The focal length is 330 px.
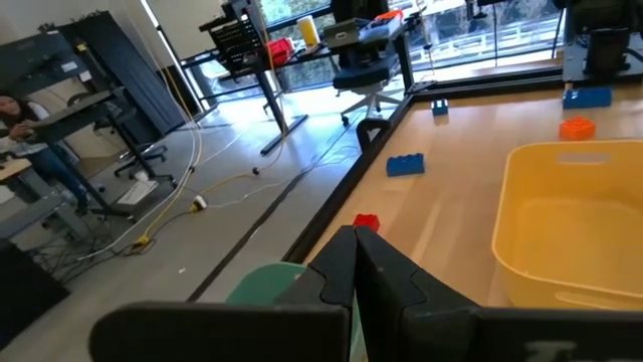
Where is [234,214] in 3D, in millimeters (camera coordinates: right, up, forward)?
(-689, -236, 2497)

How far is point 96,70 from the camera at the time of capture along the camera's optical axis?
143.58 inches

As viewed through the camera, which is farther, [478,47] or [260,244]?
[478,47]

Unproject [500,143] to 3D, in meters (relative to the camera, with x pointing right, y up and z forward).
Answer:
(0.303, 0.070, 0.554)

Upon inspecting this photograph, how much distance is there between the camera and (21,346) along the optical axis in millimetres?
2033

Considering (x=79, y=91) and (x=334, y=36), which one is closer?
(x=334, y=36)

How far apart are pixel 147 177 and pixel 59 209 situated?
0.83 meters

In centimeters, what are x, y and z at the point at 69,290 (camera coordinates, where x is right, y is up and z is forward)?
(-191.0, -79.6, 241.2)

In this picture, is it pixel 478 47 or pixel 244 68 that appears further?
pixel 478 47

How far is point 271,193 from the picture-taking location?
2.57 meters

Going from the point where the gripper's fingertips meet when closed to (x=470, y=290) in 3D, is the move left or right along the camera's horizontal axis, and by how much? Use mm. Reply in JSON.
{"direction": "right", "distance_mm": 150}

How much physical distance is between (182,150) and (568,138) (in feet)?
14.51

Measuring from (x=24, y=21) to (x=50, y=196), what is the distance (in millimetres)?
2238

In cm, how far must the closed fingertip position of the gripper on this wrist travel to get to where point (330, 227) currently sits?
41.9

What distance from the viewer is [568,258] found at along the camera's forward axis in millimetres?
341

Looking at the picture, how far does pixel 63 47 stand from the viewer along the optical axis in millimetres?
3449

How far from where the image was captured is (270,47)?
2.44m

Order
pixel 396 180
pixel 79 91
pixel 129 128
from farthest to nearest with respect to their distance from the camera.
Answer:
pixel 129 128 > pixel 79 91 > pixel 396 180

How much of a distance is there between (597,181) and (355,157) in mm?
2261

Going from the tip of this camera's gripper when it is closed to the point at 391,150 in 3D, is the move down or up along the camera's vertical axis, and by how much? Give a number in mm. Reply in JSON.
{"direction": "up", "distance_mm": 87}

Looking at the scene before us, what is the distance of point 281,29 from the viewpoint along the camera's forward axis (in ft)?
11.50

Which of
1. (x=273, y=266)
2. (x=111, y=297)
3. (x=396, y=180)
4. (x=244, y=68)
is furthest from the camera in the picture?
(x=244, y=68)

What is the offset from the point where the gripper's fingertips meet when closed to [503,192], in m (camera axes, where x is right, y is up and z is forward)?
(0.174, 0.010, 0.221)

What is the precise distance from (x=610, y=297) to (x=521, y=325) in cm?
28.6

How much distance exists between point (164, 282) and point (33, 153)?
162.4 cm

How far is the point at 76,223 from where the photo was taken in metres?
2.96

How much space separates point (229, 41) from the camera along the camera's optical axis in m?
2.43
